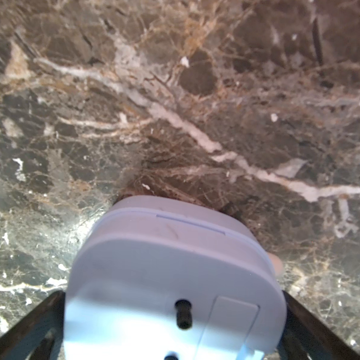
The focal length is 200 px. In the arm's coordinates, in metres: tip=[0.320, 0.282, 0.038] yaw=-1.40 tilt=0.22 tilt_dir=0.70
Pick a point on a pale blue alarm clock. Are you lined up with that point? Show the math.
Pale blue alarm clock: pixel (171, 274)
Spot straight below the gripper: (168, 300)
Gap right in the picture ≈ 0.002 m
Gap up in the picture ≈ 0.026 m
Picture right, in the arm's axes = (cos(yaw), sin(yaw)) = (cos(-1.40), sin(-1.40)) = (0.170, -0.985)
Picture up, in the arm's axes = (-sin(yaw), cos(yaw)) = (0.985, 0.170)
Move = gap right × picture right + gap up × picture up = 0.002 × (0.170, -0.985) + 0.026 × (0.985, 0.170) = (0.026, 0.002) m
Target = tip + move = (0.320, 0.282) + (0.026, 0.002) = (0.346, 0.284) m
Distance to move = √(0.026² + 0.002²) = 0.026 m
Lined up (within 0.02 m)? 0.026 ≥ 0.02, so no
